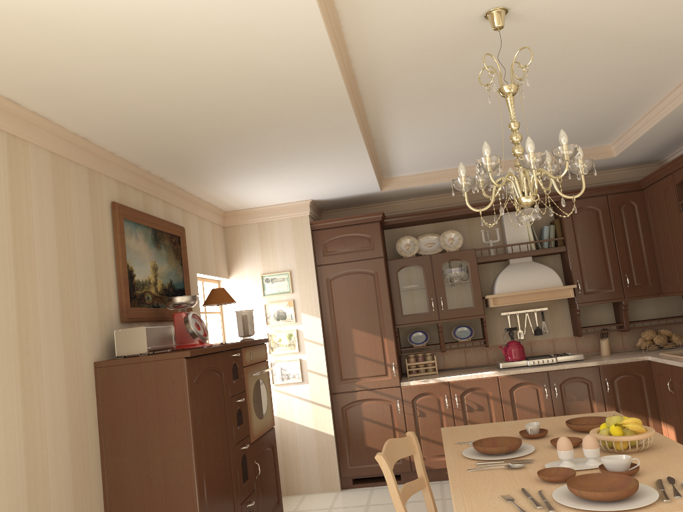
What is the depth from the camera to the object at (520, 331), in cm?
548.2
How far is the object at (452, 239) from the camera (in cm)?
548.2
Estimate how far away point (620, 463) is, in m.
1.966
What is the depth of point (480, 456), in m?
2.482
